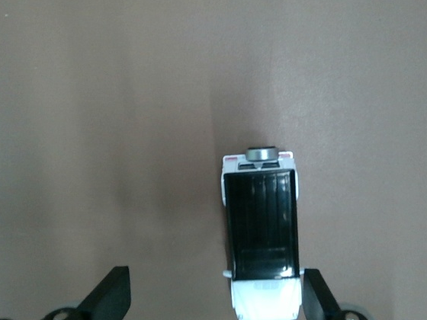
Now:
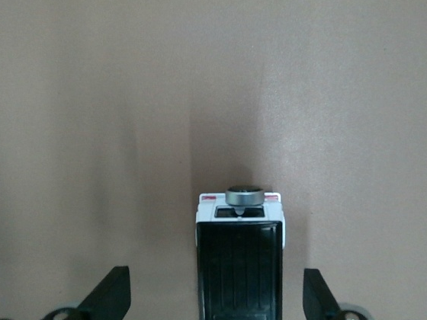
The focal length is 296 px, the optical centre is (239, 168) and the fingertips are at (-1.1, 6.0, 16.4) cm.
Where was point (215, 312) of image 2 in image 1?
[243, 247]
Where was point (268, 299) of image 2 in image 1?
[286, 235]
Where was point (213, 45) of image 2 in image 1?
[227, 27]
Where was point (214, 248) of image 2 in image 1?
[239, 194]
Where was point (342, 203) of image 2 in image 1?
[348, 160]
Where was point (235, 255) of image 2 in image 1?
[257, 199]
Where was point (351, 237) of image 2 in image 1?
[356, 190]
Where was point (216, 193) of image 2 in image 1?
[237, 155]
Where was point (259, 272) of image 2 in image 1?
[278, 212]
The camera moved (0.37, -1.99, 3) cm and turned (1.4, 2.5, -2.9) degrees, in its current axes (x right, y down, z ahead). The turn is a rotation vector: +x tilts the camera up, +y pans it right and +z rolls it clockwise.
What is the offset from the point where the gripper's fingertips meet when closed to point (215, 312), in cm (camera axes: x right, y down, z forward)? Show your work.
Same point in image 1: (243, 247)
Lens distortion: small
Without the rotation = (243, 247) rotated by (-1.4, -2.5, 2.9) degrees = (226, 255)
Disparity in y = 255 - 312 = -57 px
Pixels from centre = 255 - 168 = 87 px
Depth = (focal length · move down - pixels from centre · move ahead) / disparity = (296 · (-1.99) - 87 · 3) / (-57) = (-589.04 - 261) / (-57) = -850.04 / (-57) = 14.9 cm
Right of the camera = (x - centre x) · depth / focal length = (215 - 239) · 14.9 / 296 = -1.2 cm
Down from the camera = (y - centre y) · depth / focal length = (312 - 168) · 14.9 / 296 = 7.2 cm
From the fingertips = (right, down, depth) - fingertips = (-1.2, 7.2, 14.9) - (-1.1, 6.0, 16.4) = (-0.1, 1.2, -1.5) cm
Between the fingers? maybe
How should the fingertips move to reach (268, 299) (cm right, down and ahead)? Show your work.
Same point in image 1: (286, 235)
Lens distortion: small
Without the rotation = (286, 235) rotated by (-1.4, -2.5, 2.9) degrees = (269, 244)
Disparity in y = 244 - 299 = -55 px
Pixels from centre = 244 - 168 = 76 px
Depth = (focal length · move down - pixels from centre · move ahead) / disparity = (296 · (-1.99) - 76 · 3) / (-55) = (-589.04 - 228) / (-55) = -817.04 / (-55) = 14.9 cm
Right of the camera = (x - centre x) · depth / focal length = (268 - 239) · 14.9 / 296 = 1.5 cm
Down from the camera = (y - centre y) · depth / focal length = (299 - 168) · 14.9 / 296 = 6.6 cm
From the fingertips = (right, down, depth) - fingertips = (1.5, 6.6, 14.9) - (-1.1, 6.0, 16.4) = (2.6, 0.6, -1.5) cm
Between the fingers? maybe
